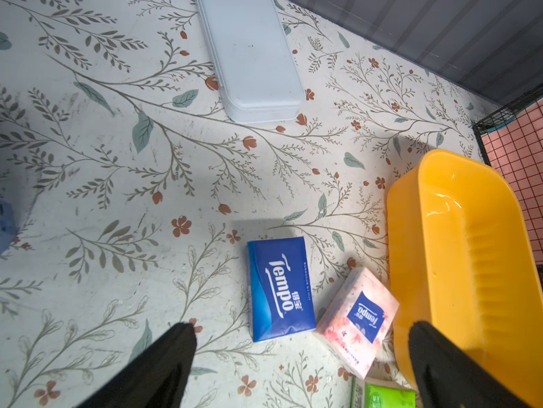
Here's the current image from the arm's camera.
Width of the dark blue Tempo packet near (281, 292) please. Use a full sentence.
Answer:
The estimated width of the dark blue Tempo packet near (281, 292) is 0.050 m.
The dark blue Tempo packet near (281, 292) from the pink packet near (354, 325), distance? Use a full sentence.
Answer:
The Euclidean distance from the dark blue Tempo packet near (281, 292) to the pink packet near (354, 325) measures 0.072 m.
what depth is the pink packet near (354, 325) at
Use a full sentence.
Answer:
From the lens, the pink packet near (354, 325) is about 0.202 m away.
